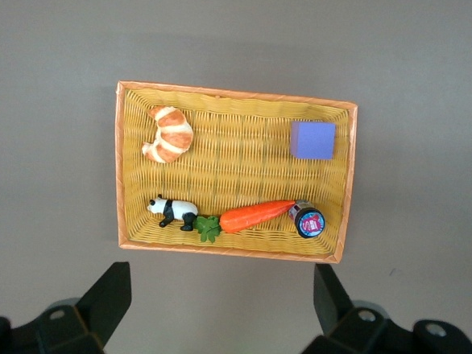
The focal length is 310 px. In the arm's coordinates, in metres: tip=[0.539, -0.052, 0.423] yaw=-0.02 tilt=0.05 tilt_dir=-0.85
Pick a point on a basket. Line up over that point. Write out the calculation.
Basket: at (238, 164)
Spot straight below the gripper: (228, 169)
Offset right in the image: about 0.018 m
Offset up in the image: about 0.009 m
Image right, in the arm's axes = (cos(yaw), sin(yaw)) = (cos(-0.02), sin(-0.02)) = (1.000, -0.020)
Image up, in the arm's axes = (-sin(yaw), cos(yaw)) = (0.020, 1.000)
Move = offset right * image right + offset up * image up = 0.018 * (1.000, -0.020) + 0.009 * (0.020, 1.000) = (0.018, 0.009) m
Goal = tip + move = (0.539, -0.052) + (0.018, 0.009) = (0.557, -0.043) m
Length of the move = sqrt(0.018^2 + 0.009^2) = 0.02012 m
Lined up before the move (within 0.02 m)? 0.02012 >= 0.02, so no
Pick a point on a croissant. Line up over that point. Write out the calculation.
Croissant: at (173, 137)
Spot straight below the gripper: (228, 169)
Offset right in the image: about -0.089 m
Offset up in the image: about 0.063 m
Image right, in the arm's axes = (cos(yaw), sin(yaw)) = (cos(-0.02), sin(-0.02)) = (1.000, -0.020)
Image up, in the arm's axes = (-sin(yaw), cos(yaw)) = (0.020, 1.000)
Move = offset right * image right + offset up * image up = -0.089 * (1.000, -0.020) + 0.063 * (0.020, 1.000) = (-0.088, 0.065) m
Goal = tip + move = (0.539, -0.052) + (-0.088, 0.065) = (0.451, 0.013) m
Length of the move = sqrt((-0.088)^2 + 0.065^2) = 0.109 m
Lined up before the move (within 0.02 m)? 0.109 >= 0.02, so no
